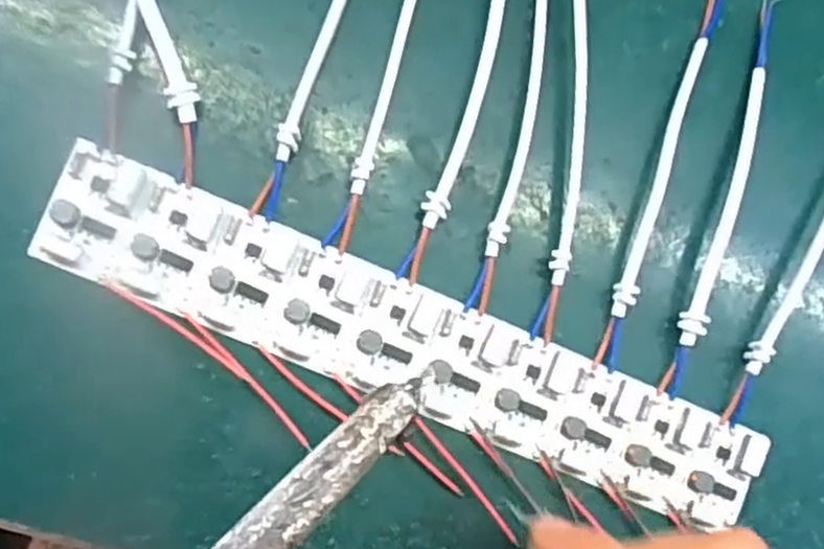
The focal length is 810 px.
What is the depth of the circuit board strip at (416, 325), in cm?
25.5
